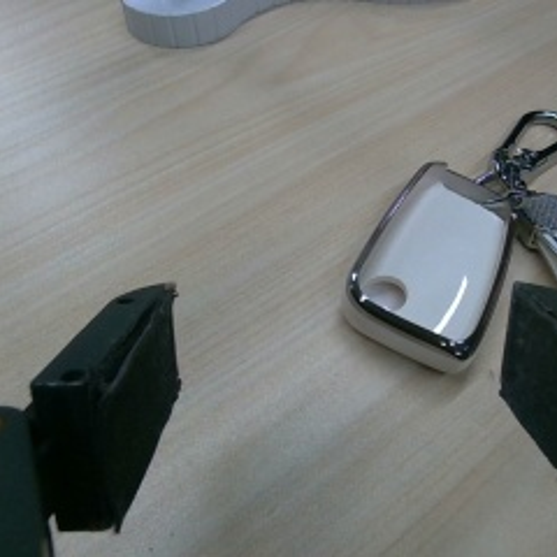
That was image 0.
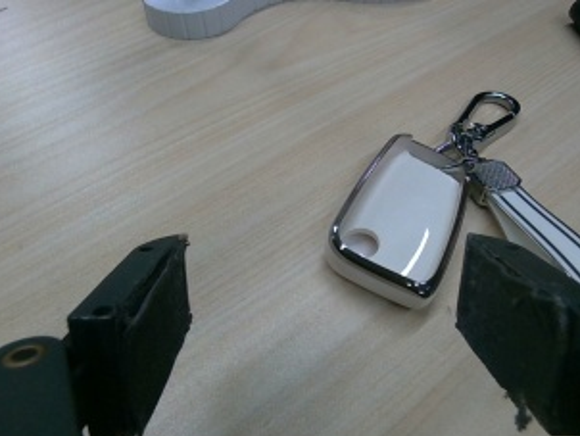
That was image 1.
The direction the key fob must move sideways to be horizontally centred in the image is left.
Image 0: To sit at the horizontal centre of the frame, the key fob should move left.
